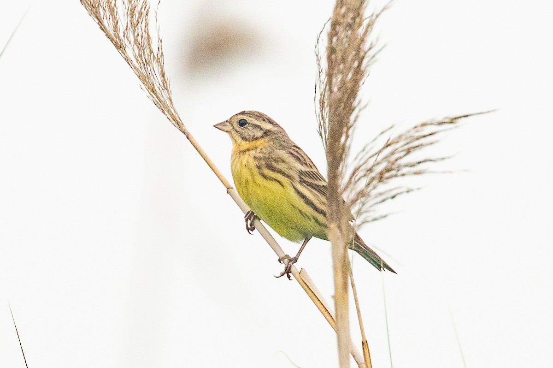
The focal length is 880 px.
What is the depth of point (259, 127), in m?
0.553
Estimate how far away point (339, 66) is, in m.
0.329
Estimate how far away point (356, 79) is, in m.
0.328
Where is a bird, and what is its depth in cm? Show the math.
Pixel: (281, 185)
Opposite edges: (230, 119), (392, 271)
Size in the image = sqrt((392 - 230)^2 + (271 - 119)^2) = 222 px
Actual size: about 13.0 cm
Depth = focal length * actual size / size in the image = 880 * 13.0 / 222 = 51.5 cm
